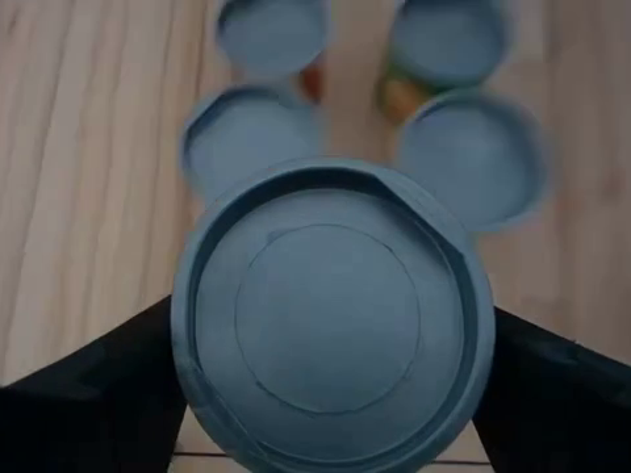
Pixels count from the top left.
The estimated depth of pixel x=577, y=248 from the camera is 12.2 in.
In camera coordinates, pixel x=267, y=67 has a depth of 8.9 in.
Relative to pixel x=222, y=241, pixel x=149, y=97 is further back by 9.5 in.
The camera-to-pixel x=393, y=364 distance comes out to 3.3 in.
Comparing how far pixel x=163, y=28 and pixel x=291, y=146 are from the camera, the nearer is pixel x=291, y=146.
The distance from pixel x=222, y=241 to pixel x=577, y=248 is 11.8 in.
